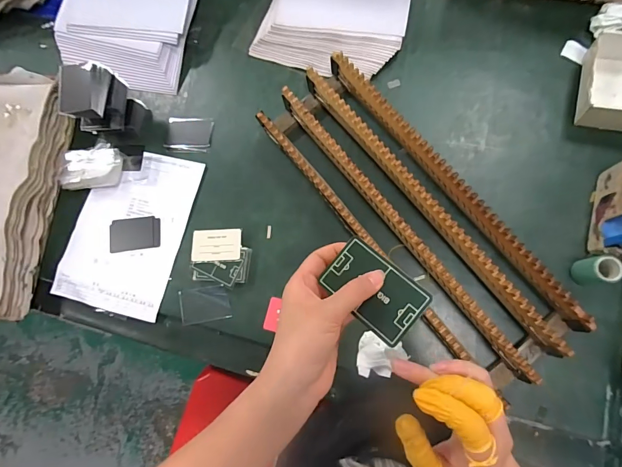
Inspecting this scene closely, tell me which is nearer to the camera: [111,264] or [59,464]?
[111,264]

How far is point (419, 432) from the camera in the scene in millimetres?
255

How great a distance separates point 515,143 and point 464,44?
210mm

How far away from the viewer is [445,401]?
0.768 feet

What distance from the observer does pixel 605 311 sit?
51.8cm

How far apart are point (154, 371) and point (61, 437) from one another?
1.339ft

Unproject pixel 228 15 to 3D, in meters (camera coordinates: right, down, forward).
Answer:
(-0.165, -0.443, 0.744)

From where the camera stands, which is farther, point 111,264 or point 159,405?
point 159,405

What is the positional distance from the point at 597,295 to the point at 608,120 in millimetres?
277

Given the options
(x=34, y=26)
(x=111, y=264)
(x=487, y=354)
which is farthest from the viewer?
(x=34, y=26)

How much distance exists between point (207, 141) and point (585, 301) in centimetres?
68.7

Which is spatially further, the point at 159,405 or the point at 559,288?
the point at 159,405

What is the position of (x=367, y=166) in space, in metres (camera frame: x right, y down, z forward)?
(0.102, -0.118, 0.628)

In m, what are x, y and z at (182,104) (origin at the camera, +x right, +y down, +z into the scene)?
(-0.243, -0.247, 0.711)

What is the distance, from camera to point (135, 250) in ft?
2.189

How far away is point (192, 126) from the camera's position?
0.699 meters

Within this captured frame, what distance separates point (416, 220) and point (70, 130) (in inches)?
26.67

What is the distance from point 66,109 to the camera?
2.038 ft

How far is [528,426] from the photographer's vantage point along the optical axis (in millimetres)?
515

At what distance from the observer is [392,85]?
0.644 m

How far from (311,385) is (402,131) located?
429 millimetres

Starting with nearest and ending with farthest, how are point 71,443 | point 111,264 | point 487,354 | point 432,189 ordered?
point 487,354
point 432,189
point 111,264
point 71,443

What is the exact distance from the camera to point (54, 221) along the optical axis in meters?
0.705
